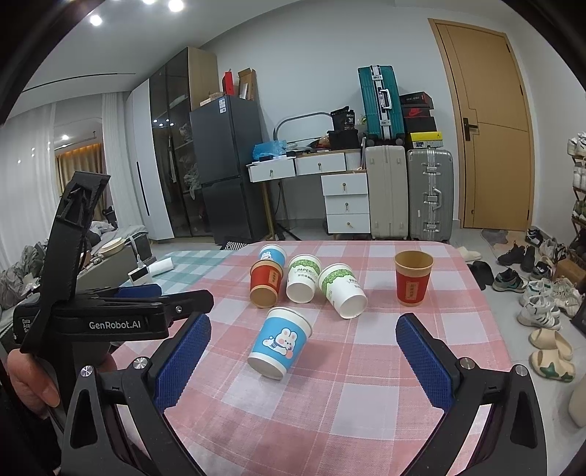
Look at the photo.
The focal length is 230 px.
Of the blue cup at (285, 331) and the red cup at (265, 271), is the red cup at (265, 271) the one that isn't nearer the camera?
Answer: yes
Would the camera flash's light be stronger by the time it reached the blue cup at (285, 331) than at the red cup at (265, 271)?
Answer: yes
